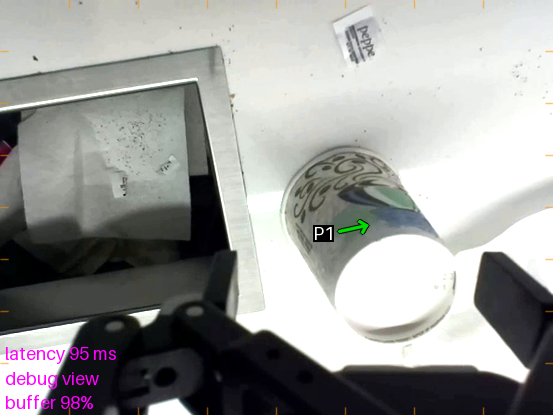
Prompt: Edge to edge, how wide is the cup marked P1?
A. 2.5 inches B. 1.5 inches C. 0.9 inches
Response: A.

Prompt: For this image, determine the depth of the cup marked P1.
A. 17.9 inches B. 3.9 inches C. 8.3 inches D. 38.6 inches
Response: C.

